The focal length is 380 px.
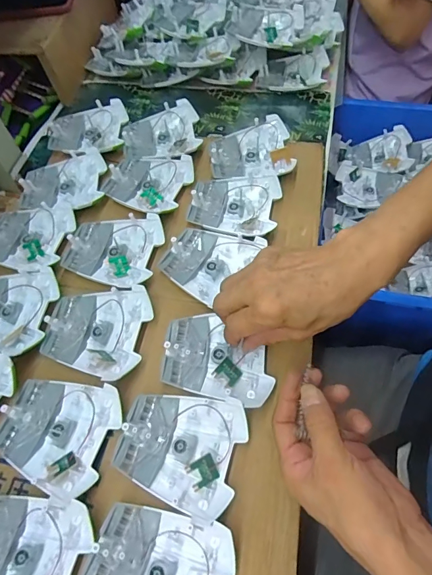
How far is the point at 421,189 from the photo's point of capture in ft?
1.07

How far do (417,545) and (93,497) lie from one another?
0.26 metres

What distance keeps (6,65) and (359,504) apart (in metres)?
0.77

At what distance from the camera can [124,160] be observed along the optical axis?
20.89 inches

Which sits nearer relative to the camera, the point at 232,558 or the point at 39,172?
the point at 232,558

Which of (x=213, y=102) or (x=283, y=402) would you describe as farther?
(x=213, y=102)

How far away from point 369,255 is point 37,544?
0.36 metres

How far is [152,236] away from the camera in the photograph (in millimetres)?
456

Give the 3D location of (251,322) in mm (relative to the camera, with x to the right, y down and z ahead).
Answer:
(29, 28, 313)

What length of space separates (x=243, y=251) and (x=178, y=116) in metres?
0.25

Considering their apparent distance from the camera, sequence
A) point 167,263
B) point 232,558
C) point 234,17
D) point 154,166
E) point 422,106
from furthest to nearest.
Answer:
1. point 422,106
2. point 234,17
3. point 154,166
4. point 167,263
5. point 232,558

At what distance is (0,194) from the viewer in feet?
1.71

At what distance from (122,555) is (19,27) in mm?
689

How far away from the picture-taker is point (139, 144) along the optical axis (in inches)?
21.27

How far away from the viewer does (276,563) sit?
1.016ft

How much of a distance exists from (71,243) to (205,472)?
29.3 centimetres

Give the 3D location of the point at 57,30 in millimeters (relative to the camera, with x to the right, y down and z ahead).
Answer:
(-236, -382, 570)

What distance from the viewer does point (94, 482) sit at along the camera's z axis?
0.33 metres

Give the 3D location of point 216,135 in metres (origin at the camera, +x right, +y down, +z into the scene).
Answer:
(0.001, -0.221, 0.556)

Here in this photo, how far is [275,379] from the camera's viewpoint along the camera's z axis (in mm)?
370

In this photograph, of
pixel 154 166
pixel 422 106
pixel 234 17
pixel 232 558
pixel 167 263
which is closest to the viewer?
pixel 232 558

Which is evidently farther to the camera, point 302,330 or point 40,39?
point 40,39

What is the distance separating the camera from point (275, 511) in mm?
326
